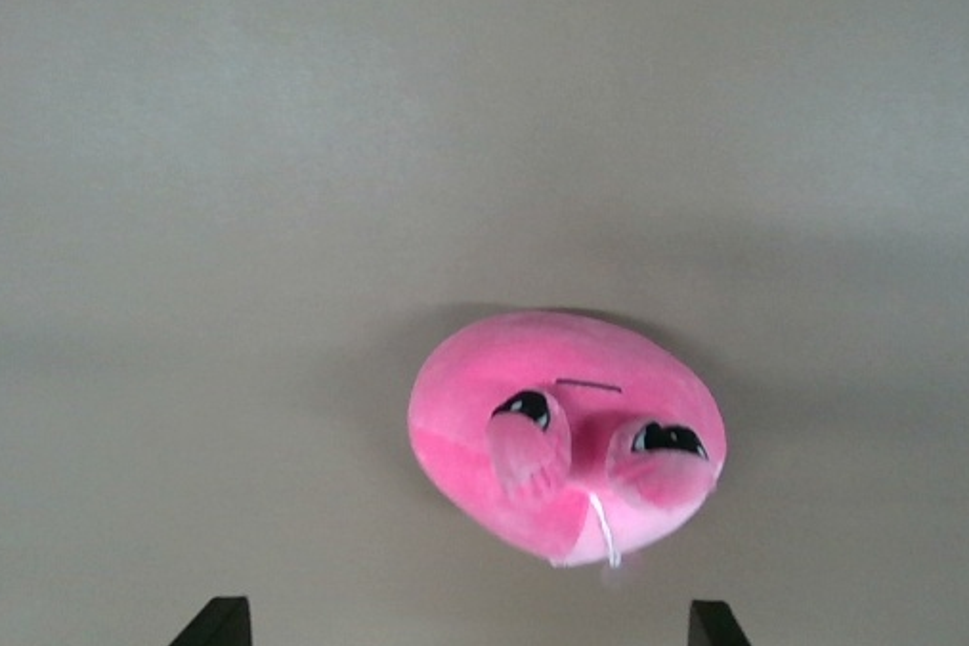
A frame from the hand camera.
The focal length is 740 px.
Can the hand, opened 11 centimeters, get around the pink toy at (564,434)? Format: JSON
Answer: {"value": false}
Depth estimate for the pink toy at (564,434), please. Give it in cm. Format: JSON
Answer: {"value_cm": 35.9}
